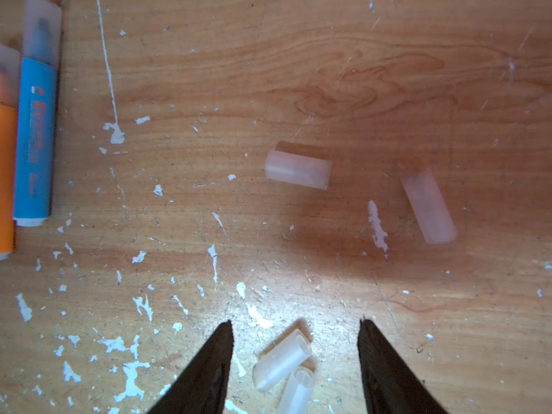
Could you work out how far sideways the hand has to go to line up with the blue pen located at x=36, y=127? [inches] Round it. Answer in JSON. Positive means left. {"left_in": 6}
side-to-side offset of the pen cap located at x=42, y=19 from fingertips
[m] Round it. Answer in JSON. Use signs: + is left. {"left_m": 0.16}
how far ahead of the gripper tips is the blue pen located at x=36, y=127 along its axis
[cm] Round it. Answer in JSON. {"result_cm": 9}
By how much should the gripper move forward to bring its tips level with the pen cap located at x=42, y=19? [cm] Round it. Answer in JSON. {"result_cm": 12}
